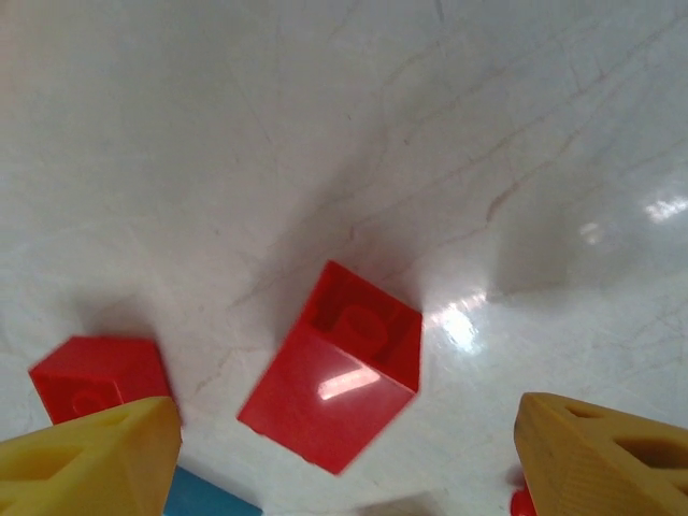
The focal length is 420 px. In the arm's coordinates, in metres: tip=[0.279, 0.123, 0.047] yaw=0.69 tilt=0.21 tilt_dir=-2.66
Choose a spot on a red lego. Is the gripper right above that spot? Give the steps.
Red lego: pixel (333, 383)
Going straight down, the gripper lands at: (351, 397)
Gap right in the image: about -0.005 m
Gap up in the image: about 0.004 m
Image right, in the arm's axes = (cos(yaw), sin(yaw)) = (cos(0.69), sin(0.69)) = (0.771, 0.637)
Image up, in the arm's axes = (-sin(yaw), cos(yaw)) = (-0.637, 0.771)
Move = gap right * image right + gap up * image up = -0.005 * (0.771, 0.637) + 0.004 * (-0.637, 0.771) = (-0.006, 0.000) m
New position = tip + move = (0.279, 0.123) + (-0.006, 0.000) = (0.273, 0.123) m
Length of the move = sqrt((-0.006)^2 + 0.000^2) = 0.006 m
Lined up (within 0.02 m)? 0.006 < 0.02, so yes
